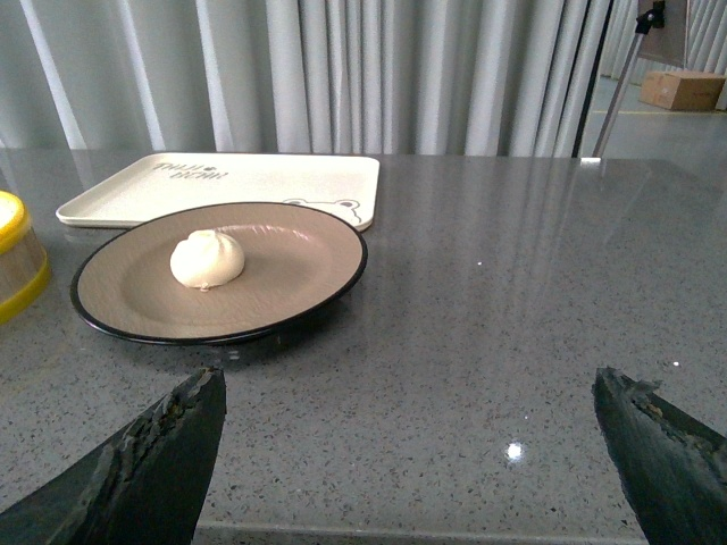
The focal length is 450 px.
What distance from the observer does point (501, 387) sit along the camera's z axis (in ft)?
1.00

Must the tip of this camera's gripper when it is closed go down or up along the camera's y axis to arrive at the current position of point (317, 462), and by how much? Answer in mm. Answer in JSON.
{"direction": "down", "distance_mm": 82}

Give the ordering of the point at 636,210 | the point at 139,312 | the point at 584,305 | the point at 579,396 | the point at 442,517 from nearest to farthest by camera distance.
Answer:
the point at 442,517, the point at 579,396, the point at 139,312, the point at 584,305, the point at 636,210

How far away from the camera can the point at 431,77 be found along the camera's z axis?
0.74 metres

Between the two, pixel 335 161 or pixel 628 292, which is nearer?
pixel 628 292

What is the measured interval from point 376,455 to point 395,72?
64.2 cm

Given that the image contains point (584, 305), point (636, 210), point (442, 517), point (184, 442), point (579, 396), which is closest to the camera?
point (184, 442)

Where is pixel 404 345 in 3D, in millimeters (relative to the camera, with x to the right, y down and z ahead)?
(31, 51, 344)

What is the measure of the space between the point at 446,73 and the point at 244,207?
456mm

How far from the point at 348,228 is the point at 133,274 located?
184 millimetres

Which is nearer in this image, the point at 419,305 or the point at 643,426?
the point at 643,426

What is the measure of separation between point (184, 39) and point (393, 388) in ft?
2.38

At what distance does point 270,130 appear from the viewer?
0.82 metres

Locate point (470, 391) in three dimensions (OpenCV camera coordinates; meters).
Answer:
(0.071, 0.075, 0.302)

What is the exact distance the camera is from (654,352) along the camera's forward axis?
1.096 feet

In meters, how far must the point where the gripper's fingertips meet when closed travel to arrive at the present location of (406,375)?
0.22

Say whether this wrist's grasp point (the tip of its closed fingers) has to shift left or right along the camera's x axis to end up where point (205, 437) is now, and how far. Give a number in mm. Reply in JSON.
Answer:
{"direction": "left", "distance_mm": 39}

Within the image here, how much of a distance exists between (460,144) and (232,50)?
418 millimetres

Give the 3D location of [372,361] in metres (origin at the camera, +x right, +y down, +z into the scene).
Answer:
(0.006, 0.060, 0.328)

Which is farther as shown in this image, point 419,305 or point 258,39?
point 258,39

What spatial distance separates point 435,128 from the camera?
0.78 metres

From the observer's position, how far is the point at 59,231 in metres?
0.53

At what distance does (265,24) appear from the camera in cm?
72.2

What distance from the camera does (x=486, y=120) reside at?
76.4cm

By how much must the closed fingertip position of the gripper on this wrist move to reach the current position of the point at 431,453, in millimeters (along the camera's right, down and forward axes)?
(31, 78, 158)

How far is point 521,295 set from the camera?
403 mm

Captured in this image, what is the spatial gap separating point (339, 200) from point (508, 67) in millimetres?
382
